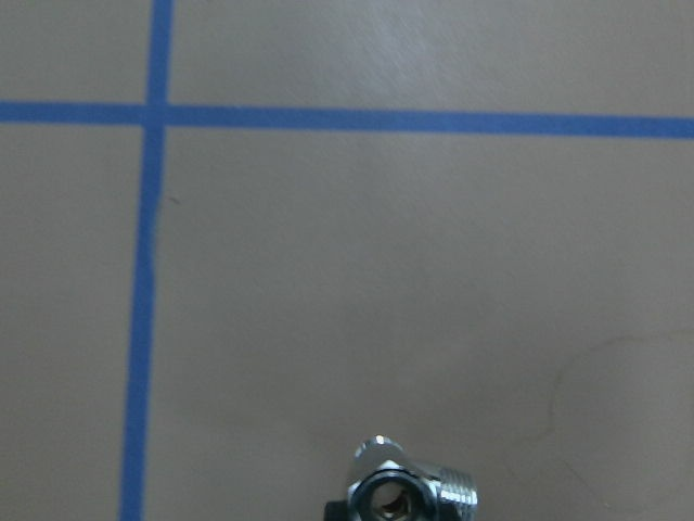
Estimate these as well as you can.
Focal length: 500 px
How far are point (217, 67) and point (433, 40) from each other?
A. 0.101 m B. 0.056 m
A
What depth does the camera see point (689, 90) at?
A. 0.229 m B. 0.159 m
A
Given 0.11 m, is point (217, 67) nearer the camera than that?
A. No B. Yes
A
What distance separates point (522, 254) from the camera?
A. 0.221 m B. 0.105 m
A
